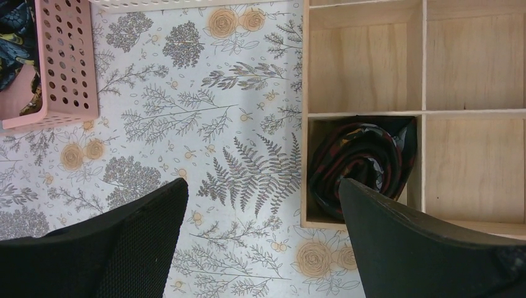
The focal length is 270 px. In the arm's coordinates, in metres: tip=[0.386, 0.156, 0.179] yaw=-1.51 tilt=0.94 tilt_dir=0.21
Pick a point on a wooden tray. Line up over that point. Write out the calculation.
Wooden tray: at (420, 58)
Where the gripper would land: (296, 175)
Error right in the image ≈ 0.124 m
Error up in the image ≈ 0.112 m
Image right, in the arm's axes = (cos(yaw), sin(yaw)) = (cos(-1.51), sin(-1.51)) = (0.061, -0.998)
Image up, in the arm's axes = (-sin(yaw), cos(yaw)) = (0.998, 0.061)
Move = error right * image right + error up * image up = 0.124 * (0.061, -0.998) + 0.112 * (0.998, 0.061) = (0.119, -0.117) m
New position = tip + move = (0.386, 0.156) + (0.119, -0.117) = (0.505, 0.039) m
Distance to move = sqrt(0.119^2 + (-0.117)^2) = 0.167 m
Lined up to begin with (within 0.02 m)? 0.167 >= 0.02, so no
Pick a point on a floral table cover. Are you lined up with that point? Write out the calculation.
Floral table cover: at (198, 122)
Where the gripper would land: (296, 175)
Error right in the image ≈ -0.127 m
Error up in the image ≈ 0.067 m
Image right, in the arm's axes = (cos(yaw), sin(yaw)) = (cos(-1.51), sin(-1.51)) = (0.061, -0.998)
Image up, in the arm's axes = (-sin(yaw), cos(yaw)) = (0.998, 0.061)
Move = error right * image right + error up * image up = -0.127 * (0.061, -0.998) + 0.067 * (0.998, 0.061) = (0.059, 0.131) m
New position = tip + move = (0.386, 0.156) + (0.059, 0.131) = (0.445, 0.287) m
Distance to move = sqrt(0.059^2 + 0.131^2) = 0.144 m
Lined up (within 0.02 m)? 0.144 >= 0.02, so no
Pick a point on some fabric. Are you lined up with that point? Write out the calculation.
Fabric: at (366, 152)
Where the gripper would land: (296, 175)
Error right in the image ≈ 0.068 m
Error up in the image ≈ 0.022 m
Image right, in the arm's axes = (cos(yaw), sin(yaw)) = (cos(-1.51), sin(-1.51)) = (0.061, -0.998)
Image up, in the arm's axes = (-sin(yaw), cos(yaw)) = (0.998, 0.061)
Move = error right * image right + error up * image up = 0.068 * (0.061, -0.998) + 0.022 * (0.998, 0.061) = (0.026, -0.067) m
New position = tip + move = (0.386, 0.156) + (0.026, -0.067) = (0.412, 0.089) m
Distance to move = sqrt(0.026^2 + (-0.067)^2) = 0.072 m
Lined up (within 0.02 m)? 0.072 >= 0.02, so no
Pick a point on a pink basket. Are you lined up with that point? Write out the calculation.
Pink basket: at (70, 105)
Where the gripper would land: (296, 175)
Error right in the image ≈ -0.274 m
Error up in the image ≈ 0.087 m
Image right, in the arm's axes = (cos(yaw), sin(yaw)) = (cos(-1.51), sin(-1.51)) = (0.061, -0.998)
Image up, in the arm's axes = (-sin(yaw), cos(yaw)) = (0.998, 0.061)
Move = error right * image right + error up * image up = -0.274 * (0.061, -0.998) + 0.087 * (0.998, 0.061) = (0.070, 0.279) m
New position = tip + move = (0.386, 0.156) + (0.070, 0.279) = (0.456, 0.435) m
Distance to move = sqrt(0.070^2 + 0.279^2) = 0.288 m
Lined up (within 0.02 m)? 0.288 >= 0.02, so no
